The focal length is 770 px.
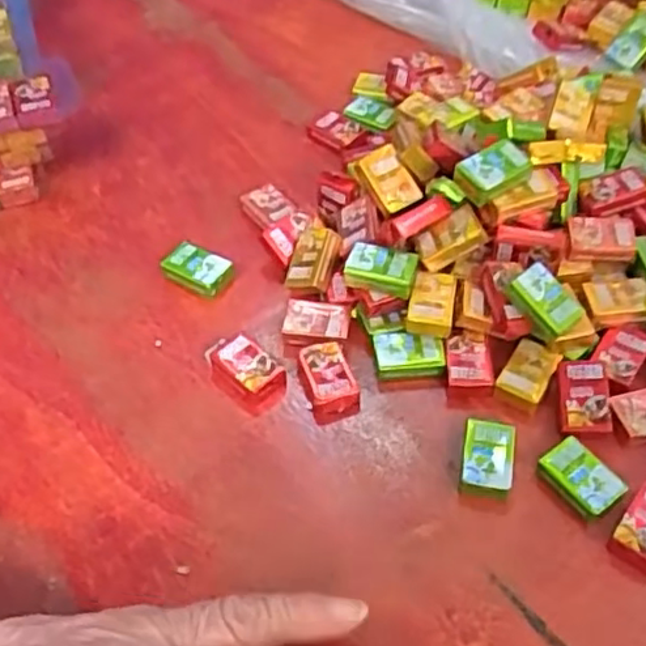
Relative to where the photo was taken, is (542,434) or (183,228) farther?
(183,228)

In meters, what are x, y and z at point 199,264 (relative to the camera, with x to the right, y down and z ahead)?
(-0.050, -0.023, 0.314)

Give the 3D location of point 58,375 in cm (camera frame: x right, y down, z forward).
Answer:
(-9.9, 2.0, 28.9)

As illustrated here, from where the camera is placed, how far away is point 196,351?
0.959ft

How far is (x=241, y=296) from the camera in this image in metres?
0.31

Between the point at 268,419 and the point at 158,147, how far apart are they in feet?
0.54

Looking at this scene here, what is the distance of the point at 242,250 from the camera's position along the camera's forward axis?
32.6 cm

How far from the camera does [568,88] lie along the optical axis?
32.8cm

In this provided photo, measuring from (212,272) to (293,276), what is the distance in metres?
0.03

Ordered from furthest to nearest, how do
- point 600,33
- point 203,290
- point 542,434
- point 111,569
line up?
point 600,33, point 203,290, point 542,434, point 111,569

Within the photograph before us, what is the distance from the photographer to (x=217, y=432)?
27.1 cm

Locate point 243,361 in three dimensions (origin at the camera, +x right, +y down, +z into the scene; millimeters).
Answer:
(-29, 14, 282)

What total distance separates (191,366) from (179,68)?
7.75 inches

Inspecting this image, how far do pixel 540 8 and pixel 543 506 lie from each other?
29.1 centimetres

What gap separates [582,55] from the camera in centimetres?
39.3

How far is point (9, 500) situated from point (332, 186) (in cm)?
17.1

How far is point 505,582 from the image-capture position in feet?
0.76

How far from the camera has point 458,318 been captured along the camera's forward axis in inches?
10.98

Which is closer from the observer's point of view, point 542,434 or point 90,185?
point 542,434

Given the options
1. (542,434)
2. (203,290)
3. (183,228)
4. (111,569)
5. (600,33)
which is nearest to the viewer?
(111,569)

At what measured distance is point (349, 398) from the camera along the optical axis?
273mm

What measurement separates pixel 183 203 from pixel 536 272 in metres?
0.17
